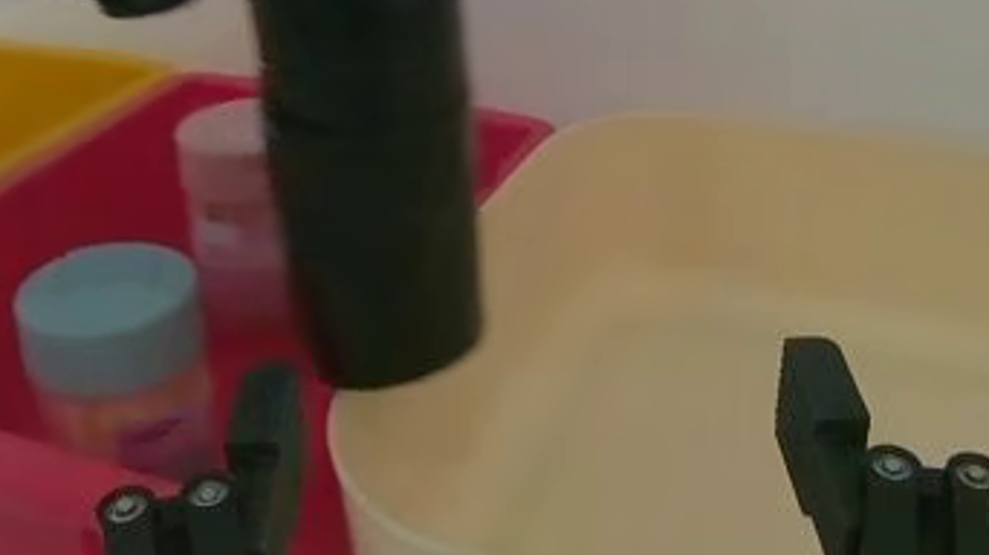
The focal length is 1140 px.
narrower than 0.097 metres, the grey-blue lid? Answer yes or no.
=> Yes.
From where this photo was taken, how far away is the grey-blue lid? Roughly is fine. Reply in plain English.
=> Seen from the camera, the grey-blue lid lies at a depth of 0.30 metres.
